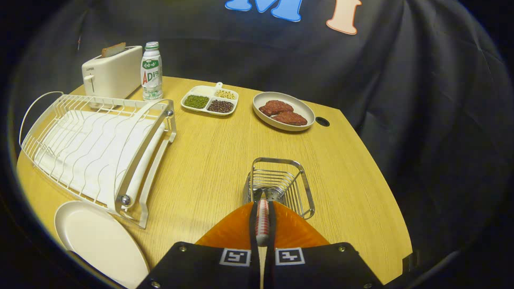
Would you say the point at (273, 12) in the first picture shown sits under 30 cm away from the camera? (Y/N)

N.

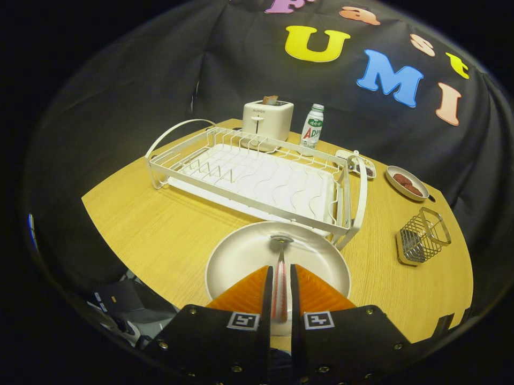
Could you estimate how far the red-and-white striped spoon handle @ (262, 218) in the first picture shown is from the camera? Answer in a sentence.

I'd say 11.4 cm.

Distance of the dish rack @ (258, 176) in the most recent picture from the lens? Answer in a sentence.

It's roughly 40.4 cm from the lens.

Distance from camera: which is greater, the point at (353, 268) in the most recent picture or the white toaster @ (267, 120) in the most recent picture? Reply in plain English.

The white toaster @ (267, 120) in the most recent picture, by depth.

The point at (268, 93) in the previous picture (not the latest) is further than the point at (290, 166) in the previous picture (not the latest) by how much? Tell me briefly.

Around 20.9 cm, I think.

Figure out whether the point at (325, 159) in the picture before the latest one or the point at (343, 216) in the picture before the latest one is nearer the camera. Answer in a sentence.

That would be the point at (343, 216) in the picture before the latest one.

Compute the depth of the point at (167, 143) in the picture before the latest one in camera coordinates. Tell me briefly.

Roughly 29.9 cm from the viewpoint.

